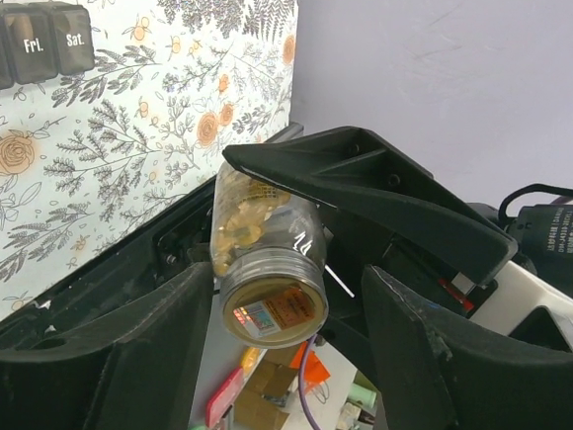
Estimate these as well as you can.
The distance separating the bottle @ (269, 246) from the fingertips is 14 millimetres.
